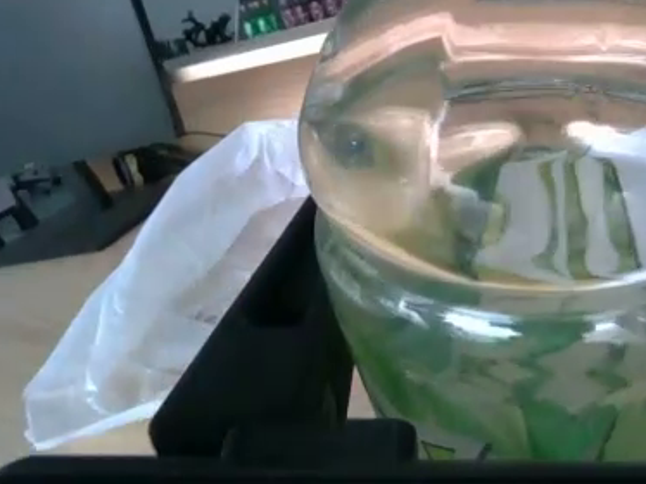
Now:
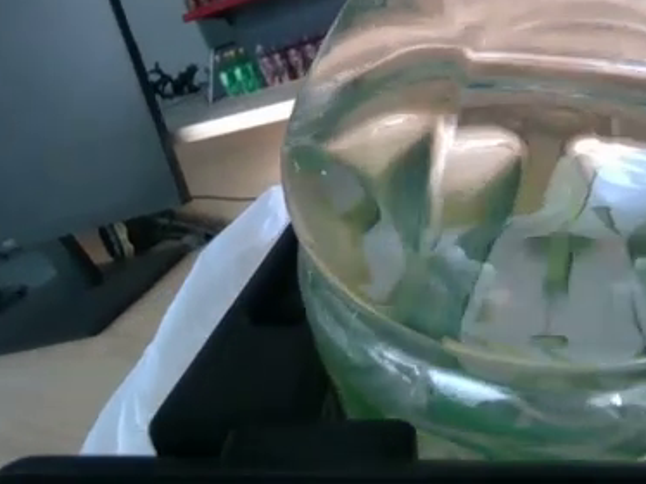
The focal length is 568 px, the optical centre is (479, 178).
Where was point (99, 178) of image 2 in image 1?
[106, 112]
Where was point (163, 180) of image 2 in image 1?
[160, 117]
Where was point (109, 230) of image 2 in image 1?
[121, 161]
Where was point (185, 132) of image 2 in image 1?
[184, 72]
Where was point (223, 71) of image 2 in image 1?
[248, 22]
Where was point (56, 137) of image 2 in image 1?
[69, 73]
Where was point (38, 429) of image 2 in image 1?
[46, 321]
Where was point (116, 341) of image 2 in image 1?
[118, 256]
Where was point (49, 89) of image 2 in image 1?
[62, 29]
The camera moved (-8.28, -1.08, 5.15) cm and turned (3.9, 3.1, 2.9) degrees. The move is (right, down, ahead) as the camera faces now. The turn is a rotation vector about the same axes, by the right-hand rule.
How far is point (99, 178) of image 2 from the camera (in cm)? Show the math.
Match in image 1: (106, 112)
Lens distortion: small
Corrected for the turn = (106, 112) rotated by (-3.9, -3.1, -2.9) degrees = (60, 169)
Disparity in x = 60 - 99 = -39 px
Pixels from centre = 60 - 479 = -419 px
Depth = (focal length * move right - pixels from centre * move ahead) / disparity = (568 * (-8.28) - (-419) * 5.15) / (-39) = (-4703.04 - (-2157.85)) / (-39) = -2545.19 / (-39) = 65.3 cm
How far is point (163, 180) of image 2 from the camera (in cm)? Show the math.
Match in image 1: (160, 117)
Lens distortion: small
Corrected for the turn = (160, 117) rotated by (-3.9, -3.1, -2.9) degrees = (118, 172)
Disparity in x = 118 - 163 = -45 px
Pixels from centre = 118 - 479 = -361 px
Depth = (focal length * move right - pixels from centre * move ahead) / disparity = (568 * (-8.28) - (-361) * 5.15) / (-45) = (-4703.04 - (-1859.15)) / (-45) = -2843.89 / (-45) = 63.2 cm
